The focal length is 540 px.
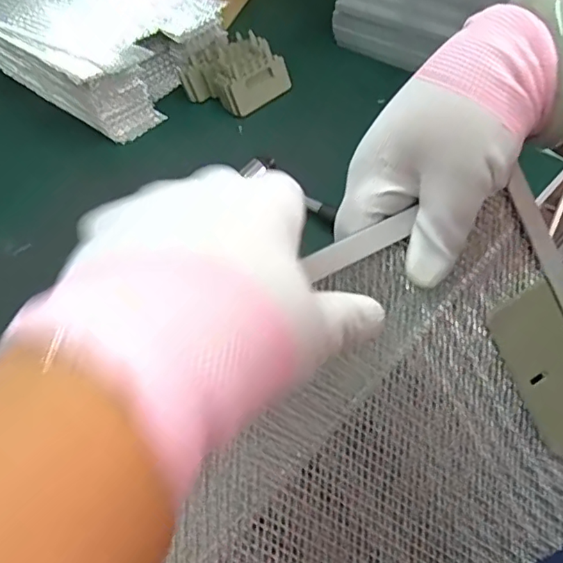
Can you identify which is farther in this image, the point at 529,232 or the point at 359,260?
the point at 529,232

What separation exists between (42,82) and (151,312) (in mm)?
700

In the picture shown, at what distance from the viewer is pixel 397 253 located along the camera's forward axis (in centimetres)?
26.0

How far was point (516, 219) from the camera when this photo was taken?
0.279 metres

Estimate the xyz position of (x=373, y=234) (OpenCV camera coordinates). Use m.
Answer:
(0.043, -0.022, 0.252)

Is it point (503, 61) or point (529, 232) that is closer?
point (503, 61)

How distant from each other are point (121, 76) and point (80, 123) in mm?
102

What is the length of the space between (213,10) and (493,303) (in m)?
0.565

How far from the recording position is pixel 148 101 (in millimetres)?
673

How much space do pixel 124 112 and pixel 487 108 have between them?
20.68 inches

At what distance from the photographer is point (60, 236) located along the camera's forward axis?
1.919ft

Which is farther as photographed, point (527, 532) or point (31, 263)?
point (31, 263)

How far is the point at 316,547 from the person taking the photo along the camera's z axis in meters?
0.297

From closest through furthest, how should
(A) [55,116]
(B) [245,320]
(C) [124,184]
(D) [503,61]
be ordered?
(B) [245,320] < (D) [503,61] < (C) [124,184] < (A) [55,116]

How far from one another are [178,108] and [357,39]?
254mm

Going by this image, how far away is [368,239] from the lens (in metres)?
0.252

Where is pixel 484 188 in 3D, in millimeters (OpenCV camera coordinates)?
(88, -40, 235)

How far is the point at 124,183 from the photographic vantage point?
2.077 ft

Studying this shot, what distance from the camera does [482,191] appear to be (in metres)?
0.235

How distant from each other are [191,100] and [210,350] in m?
0.631

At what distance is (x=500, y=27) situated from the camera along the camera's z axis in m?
0.236

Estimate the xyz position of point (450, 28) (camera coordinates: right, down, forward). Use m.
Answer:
(0.196, -0.293, 0.628)

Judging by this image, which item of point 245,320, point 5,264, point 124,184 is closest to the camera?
point 245,320
